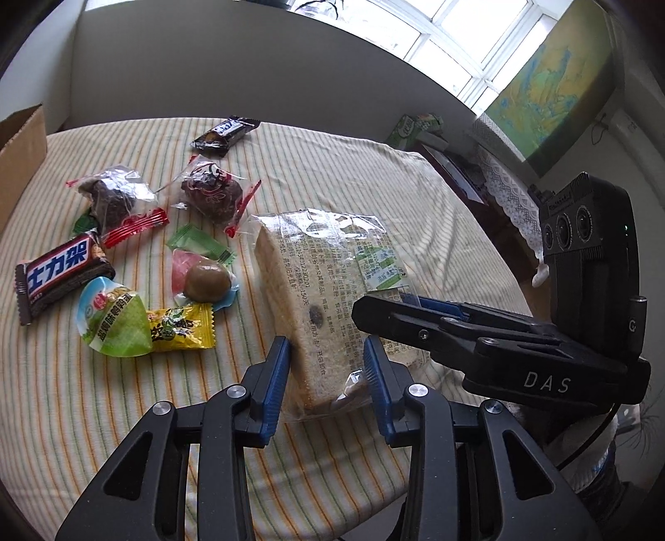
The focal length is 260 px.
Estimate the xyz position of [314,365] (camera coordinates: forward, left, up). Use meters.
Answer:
(0.111, 0.006, -0.040)

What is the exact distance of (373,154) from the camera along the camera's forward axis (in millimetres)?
365

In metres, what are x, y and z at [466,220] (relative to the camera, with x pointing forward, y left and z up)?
(0.364, -0.224, 0.090)

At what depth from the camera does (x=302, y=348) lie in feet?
0.37

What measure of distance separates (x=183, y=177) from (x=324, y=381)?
6.89 inches

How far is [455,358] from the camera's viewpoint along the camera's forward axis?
0.282 ft

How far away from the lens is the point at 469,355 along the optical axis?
3.07 inches

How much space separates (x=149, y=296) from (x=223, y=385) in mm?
68

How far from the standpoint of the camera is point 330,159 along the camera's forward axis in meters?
0.30

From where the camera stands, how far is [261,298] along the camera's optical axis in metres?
0.16

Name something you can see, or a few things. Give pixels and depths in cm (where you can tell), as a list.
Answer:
- green box (412,125): 77.8 cm
- clear-wrapped bread slice pack (320,283)
- striped tablecloth (125,416)

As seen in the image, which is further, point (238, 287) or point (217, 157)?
point (217, 157)

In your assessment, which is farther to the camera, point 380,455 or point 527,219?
point 527,219

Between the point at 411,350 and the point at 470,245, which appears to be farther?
the point at 470,245

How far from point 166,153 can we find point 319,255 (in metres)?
0.20

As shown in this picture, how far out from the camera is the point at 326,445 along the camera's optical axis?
120mm

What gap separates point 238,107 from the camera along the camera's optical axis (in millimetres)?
584

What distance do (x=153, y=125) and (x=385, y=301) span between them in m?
0.31
